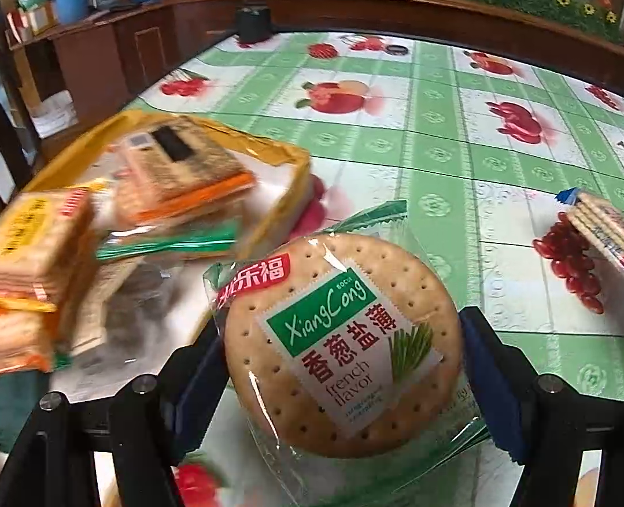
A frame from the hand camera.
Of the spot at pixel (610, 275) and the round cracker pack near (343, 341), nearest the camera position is the round cracker pack near (343, 341).
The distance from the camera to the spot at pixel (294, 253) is 11.1 cm.
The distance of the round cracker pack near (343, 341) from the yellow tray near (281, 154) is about 16.9 cm.
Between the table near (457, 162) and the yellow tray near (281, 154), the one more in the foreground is the yellow tray.
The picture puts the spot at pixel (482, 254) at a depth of 21.4 cm.
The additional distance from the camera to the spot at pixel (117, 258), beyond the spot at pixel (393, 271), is 5.7 cm.
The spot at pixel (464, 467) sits 13.4 cm from the camera.
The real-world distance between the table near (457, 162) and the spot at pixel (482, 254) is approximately 10.1 cm.
